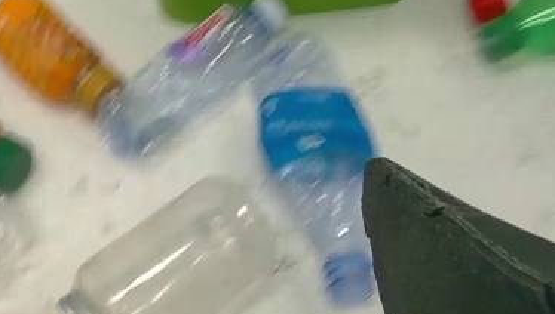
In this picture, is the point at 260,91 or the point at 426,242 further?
the point at 260,91

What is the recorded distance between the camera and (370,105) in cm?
52.5

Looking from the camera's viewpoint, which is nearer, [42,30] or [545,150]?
[42,30]

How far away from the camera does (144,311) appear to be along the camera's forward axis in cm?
41.5

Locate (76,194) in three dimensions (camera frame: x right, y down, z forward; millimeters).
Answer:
(-149, 28, 464)

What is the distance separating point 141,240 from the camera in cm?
44.0

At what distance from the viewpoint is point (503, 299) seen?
0.087 metres

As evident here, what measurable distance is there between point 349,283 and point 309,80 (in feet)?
0.517

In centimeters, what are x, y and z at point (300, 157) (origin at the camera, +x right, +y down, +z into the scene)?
(1.4, 0.0, 44.8)

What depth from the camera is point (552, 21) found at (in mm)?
530

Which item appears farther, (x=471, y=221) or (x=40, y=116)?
(x=40, y=116)

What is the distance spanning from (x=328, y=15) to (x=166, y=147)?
0.630 ft

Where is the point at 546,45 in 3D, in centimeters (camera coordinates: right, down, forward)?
(21.4, -9.2, 54.0)

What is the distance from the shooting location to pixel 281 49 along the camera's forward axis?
0.502 meters

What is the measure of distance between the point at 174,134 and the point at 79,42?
10.2 centimetres

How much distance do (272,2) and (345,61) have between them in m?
0.081

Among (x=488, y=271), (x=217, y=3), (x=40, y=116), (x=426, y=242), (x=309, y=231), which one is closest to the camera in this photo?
(x=488, y=271)

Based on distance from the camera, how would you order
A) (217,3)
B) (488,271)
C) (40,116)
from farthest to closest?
(217,3)
(40,116)
(488,271)

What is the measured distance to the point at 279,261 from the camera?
0.456m

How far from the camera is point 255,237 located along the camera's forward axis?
18.11 inches

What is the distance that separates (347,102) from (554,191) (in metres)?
0.162

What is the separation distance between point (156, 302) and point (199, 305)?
2.9cm

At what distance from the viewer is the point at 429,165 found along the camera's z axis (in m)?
0.503
